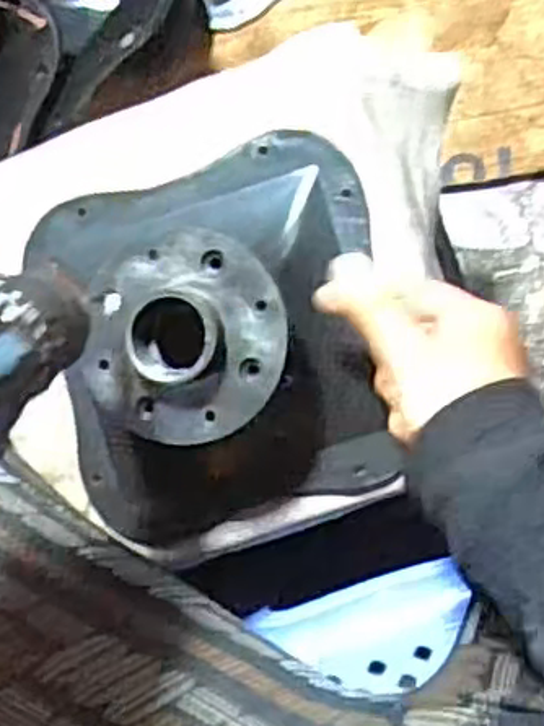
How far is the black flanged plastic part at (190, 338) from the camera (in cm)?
48.5
